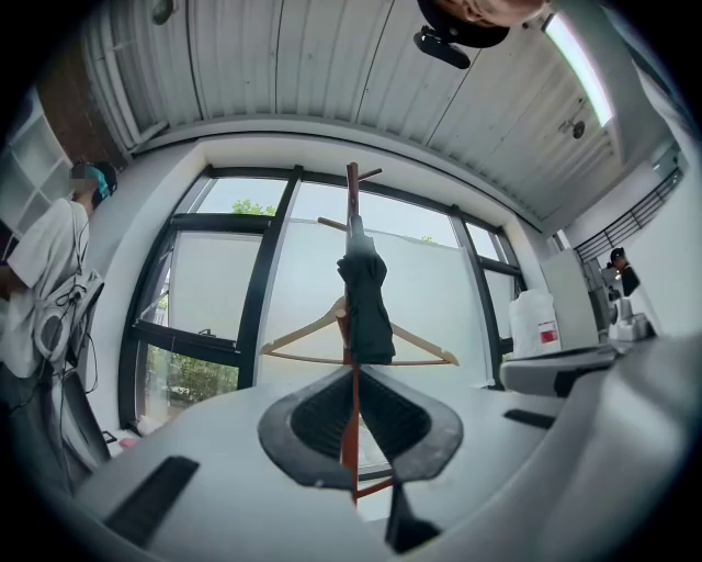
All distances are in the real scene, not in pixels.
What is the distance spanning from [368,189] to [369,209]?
0.228 meters

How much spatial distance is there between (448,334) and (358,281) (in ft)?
3.575

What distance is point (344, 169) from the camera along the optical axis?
1.315 metres

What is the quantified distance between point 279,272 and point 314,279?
223 millimetres

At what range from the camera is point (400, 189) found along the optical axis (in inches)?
58.23

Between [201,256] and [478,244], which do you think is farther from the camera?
[478,244]

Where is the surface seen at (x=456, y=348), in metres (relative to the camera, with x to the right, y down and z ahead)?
(0.740, 0.477, 1.019)

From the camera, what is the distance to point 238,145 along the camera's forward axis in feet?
3.267

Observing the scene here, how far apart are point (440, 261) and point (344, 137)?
131.5 centimetres

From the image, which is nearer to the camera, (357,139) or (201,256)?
(201,256)

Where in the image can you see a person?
[44,295]

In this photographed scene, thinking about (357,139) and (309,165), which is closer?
(357,139)

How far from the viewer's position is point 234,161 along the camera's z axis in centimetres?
112.9

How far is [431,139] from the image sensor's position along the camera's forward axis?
1196 mm

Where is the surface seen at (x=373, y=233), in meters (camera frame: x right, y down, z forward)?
(0.158, -0.374, 1.239)

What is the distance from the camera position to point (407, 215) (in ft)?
4.842

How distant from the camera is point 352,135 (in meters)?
1.102

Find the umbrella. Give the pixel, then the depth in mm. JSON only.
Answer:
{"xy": [365, 307], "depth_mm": 255}

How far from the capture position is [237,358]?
0.666 meters
